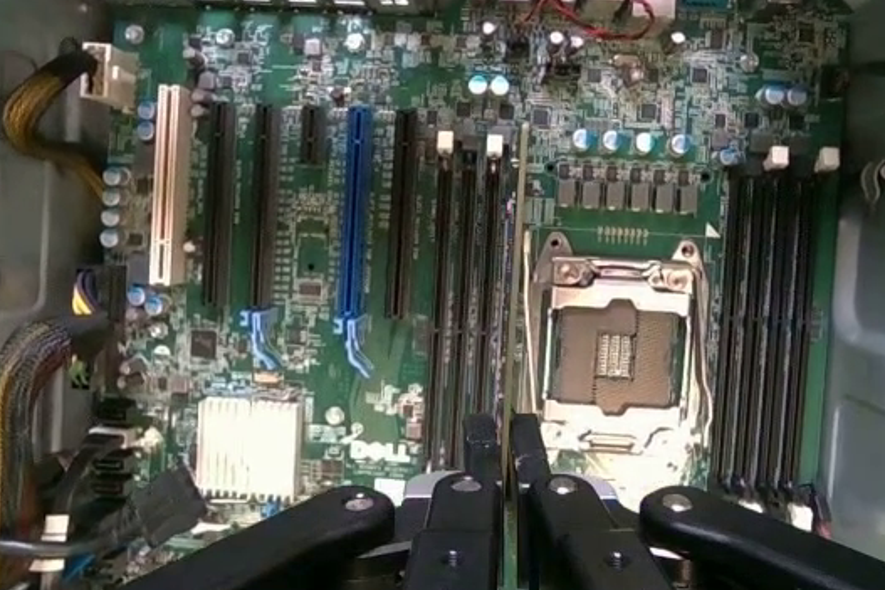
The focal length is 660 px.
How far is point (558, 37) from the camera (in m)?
0.273
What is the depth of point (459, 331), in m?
0.285
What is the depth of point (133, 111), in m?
0.293
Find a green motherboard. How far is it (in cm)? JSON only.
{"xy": [390, 172], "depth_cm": 28.9}
